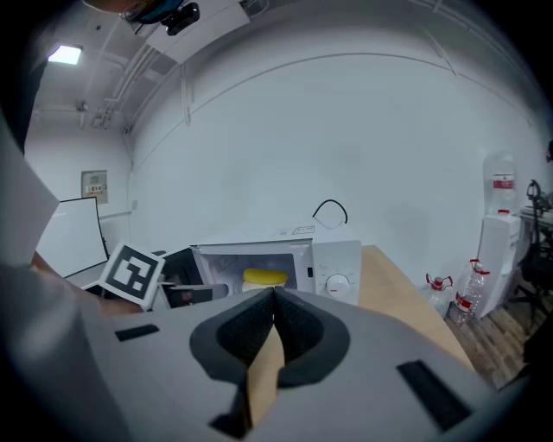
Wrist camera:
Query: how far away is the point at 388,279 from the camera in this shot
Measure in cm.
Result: 34.3 cm.
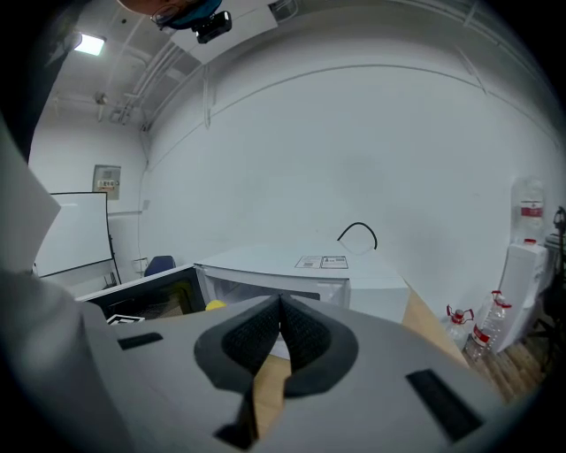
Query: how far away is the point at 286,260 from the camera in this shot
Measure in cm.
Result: 27.1 cm.
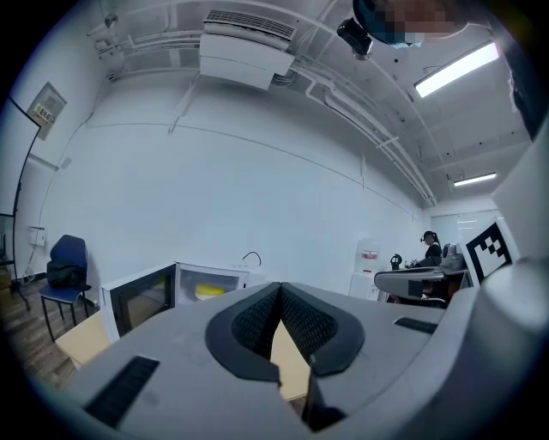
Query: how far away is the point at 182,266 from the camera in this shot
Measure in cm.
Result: 46.3 cm.
